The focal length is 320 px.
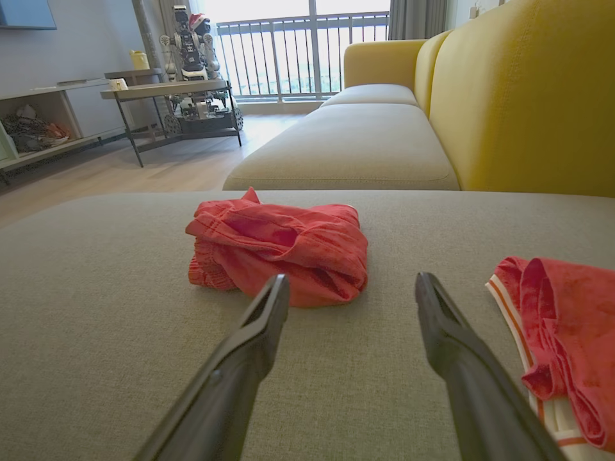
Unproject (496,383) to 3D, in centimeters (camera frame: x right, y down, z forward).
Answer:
(4.1, 3.3, 6.1)

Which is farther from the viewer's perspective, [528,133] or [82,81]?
[82,81]

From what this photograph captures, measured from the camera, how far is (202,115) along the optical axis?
3.123m

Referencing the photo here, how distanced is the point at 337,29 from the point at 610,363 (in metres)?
4.339

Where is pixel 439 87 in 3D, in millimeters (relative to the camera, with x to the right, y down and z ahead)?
(534, -582, 1266)

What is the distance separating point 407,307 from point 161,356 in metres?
0.198

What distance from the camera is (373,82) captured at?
2838 millimetres

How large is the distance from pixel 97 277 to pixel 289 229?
226mm

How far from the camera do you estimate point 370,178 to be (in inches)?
27.93

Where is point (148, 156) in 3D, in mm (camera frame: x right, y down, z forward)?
(-1189, -551, 2576)

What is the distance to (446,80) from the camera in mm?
1092

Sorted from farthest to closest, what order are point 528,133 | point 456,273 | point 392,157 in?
point 392,157 → point 528,133 → point 456,273

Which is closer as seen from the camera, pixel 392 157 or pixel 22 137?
pixel 392 157

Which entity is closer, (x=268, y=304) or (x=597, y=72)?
(x=268, y=304)

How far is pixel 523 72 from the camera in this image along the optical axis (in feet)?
1.708

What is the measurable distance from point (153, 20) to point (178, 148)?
5.565ft

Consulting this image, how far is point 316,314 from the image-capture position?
260 mm

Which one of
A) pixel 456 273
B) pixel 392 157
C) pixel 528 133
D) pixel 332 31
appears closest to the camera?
pixel 456 273

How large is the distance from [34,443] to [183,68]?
3.281 meters

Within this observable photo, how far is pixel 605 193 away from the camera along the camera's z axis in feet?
1.780

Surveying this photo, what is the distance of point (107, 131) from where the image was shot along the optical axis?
9.016 ft

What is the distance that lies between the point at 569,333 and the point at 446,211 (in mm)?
242

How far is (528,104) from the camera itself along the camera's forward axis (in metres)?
0.533
